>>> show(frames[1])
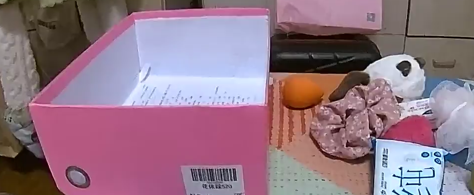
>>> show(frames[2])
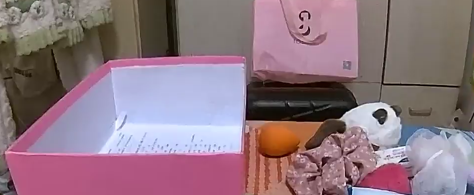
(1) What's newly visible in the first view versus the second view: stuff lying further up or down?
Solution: down
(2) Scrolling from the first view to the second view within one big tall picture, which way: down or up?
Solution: up
